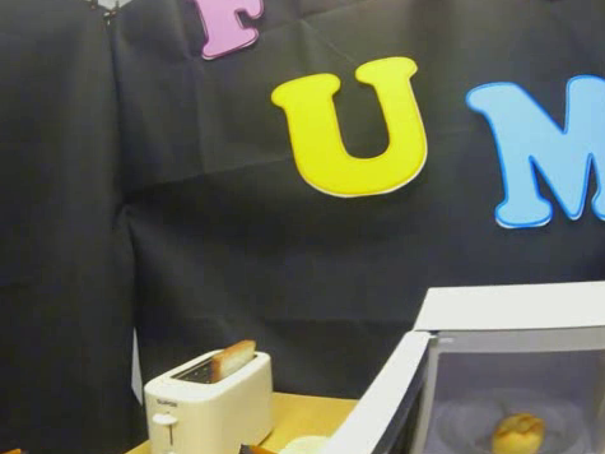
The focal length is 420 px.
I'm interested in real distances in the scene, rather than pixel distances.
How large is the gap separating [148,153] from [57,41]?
1.377 feet

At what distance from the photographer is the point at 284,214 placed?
853 mm

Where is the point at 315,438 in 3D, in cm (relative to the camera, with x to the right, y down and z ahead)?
(4.6, 36.8, 58.5)

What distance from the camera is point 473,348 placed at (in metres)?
0.368

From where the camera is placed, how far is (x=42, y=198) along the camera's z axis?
2.425ft

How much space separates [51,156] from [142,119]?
29.1cm

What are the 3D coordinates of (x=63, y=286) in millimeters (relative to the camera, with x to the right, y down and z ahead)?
(-492, 135, 753)

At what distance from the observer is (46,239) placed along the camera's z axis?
73.4cm

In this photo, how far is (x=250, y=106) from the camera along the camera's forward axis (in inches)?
35.22

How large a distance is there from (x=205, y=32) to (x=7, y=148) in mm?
592

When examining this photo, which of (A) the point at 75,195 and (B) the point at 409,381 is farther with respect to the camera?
(A) the point at 75,195

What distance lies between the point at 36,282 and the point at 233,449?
21.38 inches

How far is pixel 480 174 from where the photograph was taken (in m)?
0.716

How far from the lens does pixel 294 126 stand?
0.856 m

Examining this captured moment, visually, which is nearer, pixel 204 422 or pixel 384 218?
pixel 204 422

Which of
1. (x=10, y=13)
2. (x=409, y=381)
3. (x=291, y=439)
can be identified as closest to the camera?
(x=409, y=381)

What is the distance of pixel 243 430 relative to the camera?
0.519 metres

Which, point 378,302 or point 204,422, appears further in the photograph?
point 378,302

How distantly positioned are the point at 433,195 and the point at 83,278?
2.445 feet

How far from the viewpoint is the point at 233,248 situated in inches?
34.87

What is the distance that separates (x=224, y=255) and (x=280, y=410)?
38.9 cm

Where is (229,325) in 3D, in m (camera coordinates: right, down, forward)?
(-0.154, 0.246, 0.879)

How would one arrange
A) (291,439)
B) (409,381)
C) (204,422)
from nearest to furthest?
1. (409,381)
2. (204,422)
3. (291,439)
